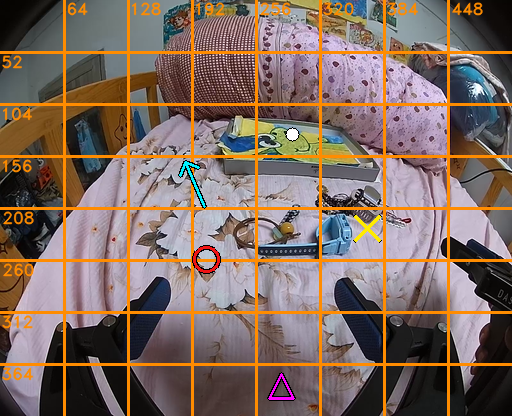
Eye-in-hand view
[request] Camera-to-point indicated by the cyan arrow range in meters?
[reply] 0.375 meters
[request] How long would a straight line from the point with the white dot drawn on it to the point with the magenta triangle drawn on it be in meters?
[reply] 0.566 meters
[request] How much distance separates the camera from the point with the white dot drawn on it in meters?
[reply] 0.520 meters
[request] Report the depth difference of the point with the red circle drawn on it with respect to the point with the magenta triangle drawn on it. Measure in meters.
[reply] 0.098 meters
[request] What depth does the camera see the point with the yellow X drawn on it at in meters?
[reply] 0.274 meters
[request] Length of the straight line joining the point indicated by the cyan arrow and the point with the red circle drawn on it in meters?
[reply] 0.238 meters
